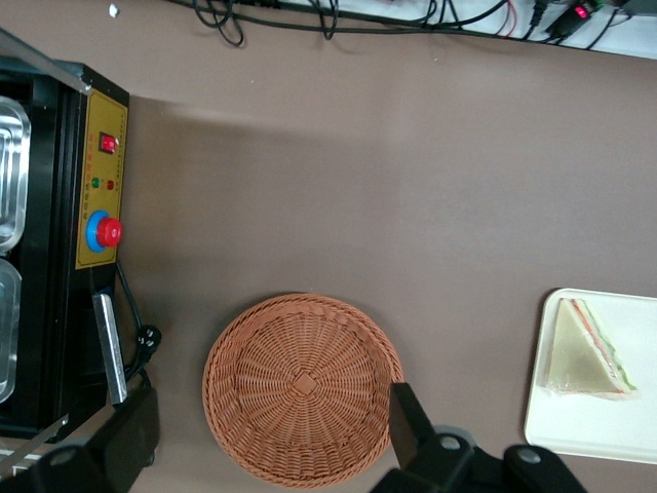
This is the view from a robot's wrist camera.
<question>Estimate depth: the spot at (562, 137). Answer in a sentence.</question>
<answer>The camera is separated from the spot at (562, 137) by 60.3 centimetres.</answer>
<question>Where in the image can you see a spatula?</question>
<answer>There isn't a spatula in this view.</answer>
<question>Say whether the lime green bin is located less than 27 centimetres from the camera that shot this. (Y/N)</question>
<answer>The camera can't see the lime green bin from here.</answer>
